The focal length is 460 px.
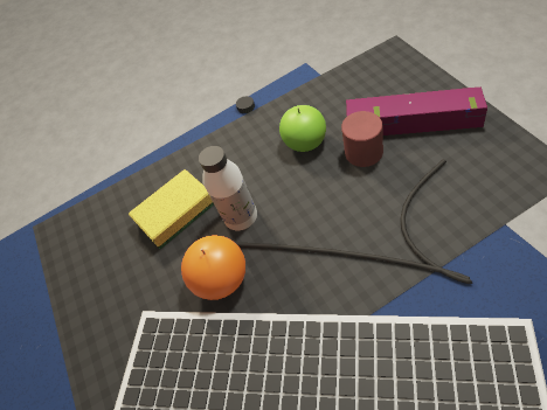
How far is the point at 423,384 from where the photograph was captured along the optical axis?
17.95 inches

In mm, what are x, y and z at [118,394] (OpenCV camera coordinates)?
(-165, 203, 523)

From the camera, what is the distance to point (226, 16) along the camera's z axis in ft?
8.405

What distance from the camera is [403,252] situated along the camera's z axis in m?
0.554

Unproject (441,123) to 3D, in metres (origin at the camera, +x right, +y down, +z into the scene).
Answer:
(0.235, -0.115, 0.631)

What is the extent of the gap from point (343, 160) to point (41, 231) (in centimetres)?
44.5

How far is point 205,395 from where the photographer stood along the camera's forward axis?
49.7cm

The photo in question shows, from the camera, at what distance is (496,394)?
438mm

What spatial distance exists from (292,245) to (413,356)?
0.631 ft

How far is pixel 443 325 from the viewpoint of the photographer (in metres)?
0.482

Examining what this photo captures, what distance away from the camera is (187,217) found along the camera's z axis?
631 millimetres

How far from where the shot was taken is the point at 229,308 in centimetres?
56.3

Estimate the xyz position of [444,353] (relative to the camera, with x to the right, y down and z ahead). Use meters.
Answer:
(0.173, 0.149, 0.467)

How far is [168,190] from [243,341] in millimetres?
240

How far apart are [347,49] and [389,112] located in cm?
170.1

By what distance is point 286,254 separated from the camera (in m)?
0.588
